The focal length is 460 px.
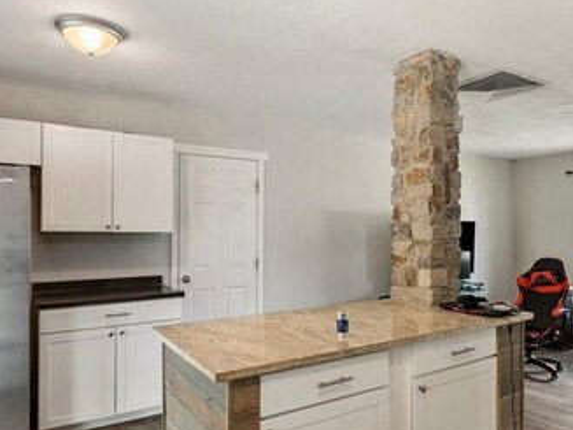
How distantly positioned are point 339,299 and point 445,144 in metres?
2.62

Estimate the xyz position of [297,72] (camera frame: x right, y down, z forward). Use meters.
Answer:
(0.09, -0.96, 3.23)

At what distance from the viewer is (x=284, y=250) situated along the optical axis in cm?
453

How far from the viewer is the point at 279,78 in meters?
3.34

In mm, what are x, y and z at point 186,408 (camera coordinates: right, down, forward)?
(-395, 782, 1816)

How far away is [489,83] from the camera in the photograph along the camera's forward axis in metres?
3.28

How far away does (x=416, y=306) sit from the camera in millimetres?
2590

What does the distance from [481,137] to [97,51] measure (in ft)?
13.4

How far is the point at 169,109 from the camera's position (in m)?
4.04

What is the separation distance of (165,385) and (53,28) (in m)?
1.97

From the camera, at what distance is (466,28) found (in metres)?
2.47

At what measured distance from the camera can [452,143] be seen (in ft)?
9.01

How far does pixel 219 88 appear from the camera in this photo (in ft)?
11.8

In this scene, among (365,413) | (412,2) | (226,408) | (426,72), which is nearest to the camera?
(226,408)

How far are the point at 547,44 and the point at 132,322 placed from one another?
3.23m

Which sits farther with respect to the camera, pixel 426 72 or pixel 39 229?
pixel 39 229

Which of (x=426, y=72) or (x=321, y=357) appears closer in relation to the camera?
(x=321, y=357)

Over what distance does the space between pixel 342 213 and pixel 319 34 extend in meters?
2.59

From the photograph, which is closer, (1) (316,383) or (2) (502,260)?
(1) (316,383)

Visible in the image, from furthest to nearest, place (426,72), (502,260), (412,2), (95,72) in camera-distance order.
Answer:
(502,260) → (95,72) → (426,72) → (412,2)

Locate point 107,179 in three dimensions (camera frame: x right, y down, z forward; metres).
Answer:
(-1.28, -0.24, 3.48)

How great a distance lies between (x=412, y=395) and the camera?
1918 millimetres

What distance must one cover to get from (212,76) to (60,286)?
6.33ft
